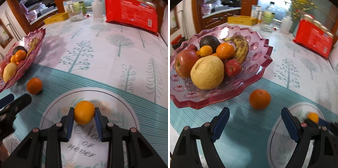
Checking: how far is the loose tangerine located at (259,99) from the wrinkled small red fruit located at (233,67)? Answer in a sentence.

Measured in 3D, the distance from the loose tangerine located at (259,99) to the wrinkled small red fruit located at (233,67) is 0.073 m.

The loose tangerine located at (259,99) is how far from the camera? Answer in a sentence.

Measured from the camera, the loose tangerine located at (259,99) is 0.133 m away.

Taking depth into account, what's the distance between the small orange citrus located at (205,51) and the spot at pixel (248,124)? Answer in a sentence.

From the small orange citrus located at (205,51) to the spot at pixel (248,124) it is 0.187 m.

how far is it the spot at pixel (205,124) to the spot at pixel (244,31)
Answer in a sentence.

The 3D distance between the spot at pixel (205,124) and the spot at pixel (244,31) comes to 0.254 m.

